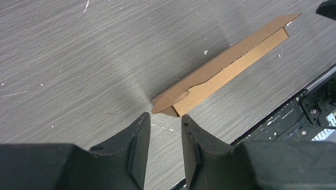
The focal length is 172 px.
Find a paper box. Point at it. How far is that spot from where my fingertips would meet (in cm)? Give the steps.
Where the fingertips would meet: pixel (165, 116), depth ≈ 14.9 cm
Paper box: pixel (230, 67), depth ≈ 21.2 cm
Forward = object depth − fingertip depth = 21.2 − 14.9 = 6.3 cm
Right of the fingertips ≈ 8.0 cm
Down from the fingertips ≈ -5.3 cm
Distance = √(forward² + right² + down²) = √(6.3² + 8.0² + (-5.3)²) = 11.5 cm
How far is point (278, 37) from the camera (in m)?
0.24
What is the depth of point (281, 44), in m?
0.40
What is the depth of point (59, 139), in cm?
29.2
